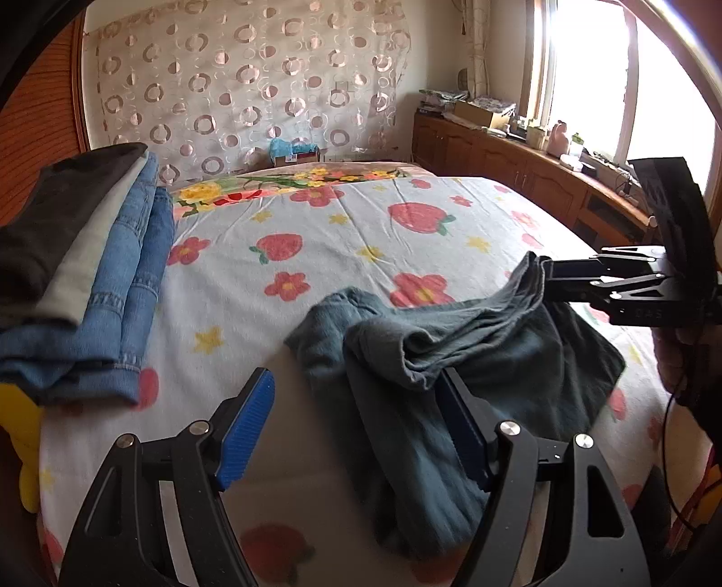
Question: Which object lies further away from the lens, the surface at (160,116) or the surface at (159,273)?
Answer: The surface at (160,116).

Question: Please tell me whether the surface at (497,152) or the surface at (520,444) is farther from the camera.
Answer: The farther one is the surface at (497,152).

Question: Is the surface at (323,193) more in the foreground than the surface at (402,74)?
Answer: Yes

